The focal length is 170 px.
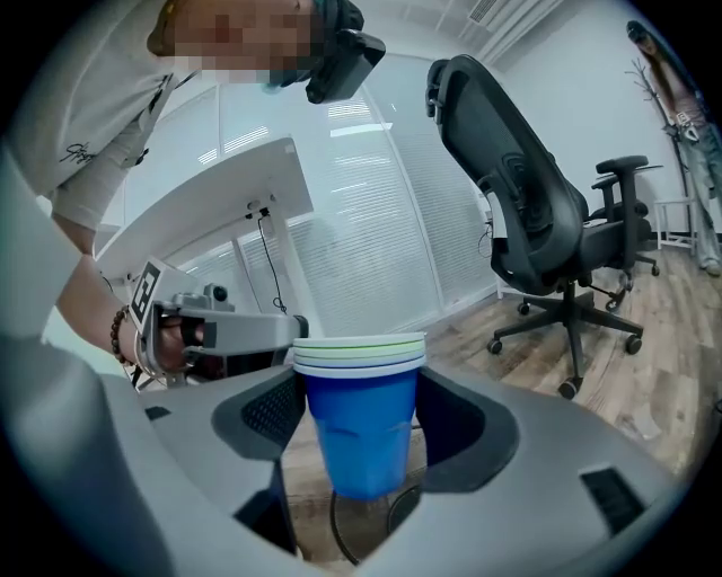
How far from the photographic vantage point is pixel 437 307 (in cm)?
106.2

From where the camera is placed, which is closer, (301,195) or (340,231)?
(301,195)

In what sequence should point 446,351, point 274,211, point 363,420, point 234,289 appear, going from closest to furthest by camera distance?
point 363,420, point 274,211, point 446,351, point 234,289

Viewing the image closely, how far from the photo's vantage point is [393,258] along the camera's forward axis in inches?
38.83

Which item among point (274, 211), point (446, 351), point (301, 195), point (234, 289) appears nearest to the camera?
point (274, 211)

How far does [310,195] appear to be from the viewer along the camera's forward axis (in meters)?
0.89

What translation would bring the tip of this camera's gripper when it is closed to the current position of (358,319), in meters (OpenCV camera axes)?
(-0.001, 0.165, 0.882)

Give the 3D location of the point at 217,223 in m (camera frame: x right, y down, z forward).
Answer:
(-0.546, -0.226, 0.523)

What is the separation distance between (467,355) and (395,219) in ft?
2.68

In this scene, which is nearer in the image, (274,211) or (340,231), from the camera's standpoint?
(274,211)

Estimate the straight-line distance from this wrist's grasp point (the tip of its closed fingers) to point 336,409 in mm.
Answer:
34

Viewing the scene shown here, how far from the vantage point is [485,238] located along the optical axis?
945 millimetres

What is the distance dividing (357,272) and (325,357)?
2.924 feet

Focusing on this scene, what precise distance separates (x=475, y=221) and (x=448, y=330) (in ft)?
2.65

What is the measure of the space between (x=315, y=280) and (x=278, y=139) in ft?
2.35

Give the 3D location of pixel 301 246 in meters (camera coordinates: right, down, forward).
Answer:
(-0.319, -0.201, 0.903)

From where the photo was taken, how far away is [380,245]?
968mm

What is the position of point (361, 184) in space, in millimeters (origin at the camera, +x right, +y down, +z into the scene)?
(12, -578, 918)

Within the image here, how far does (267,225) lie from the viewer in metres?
0.56

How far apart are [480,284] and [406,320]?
64.0 cm

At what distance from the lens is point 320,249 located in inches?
36.23

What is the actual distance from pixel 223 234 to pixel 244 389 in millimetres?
890

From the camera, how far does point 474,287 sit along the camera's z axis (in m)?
1.10

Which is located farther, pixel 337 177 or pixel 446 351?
pixel 337 177

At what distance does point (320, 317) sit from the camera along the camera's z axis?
95.1 centimetres

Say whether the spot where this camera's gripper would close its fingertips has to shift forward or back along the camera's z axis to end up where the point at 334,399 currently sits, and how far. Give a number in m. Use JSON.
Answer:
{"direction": "back", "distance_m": 0.031}

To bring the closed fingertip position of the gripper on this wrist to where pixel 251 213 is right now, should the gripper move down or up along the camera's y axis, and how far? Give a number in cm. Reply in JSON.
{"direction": "up", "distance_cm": 31.4}
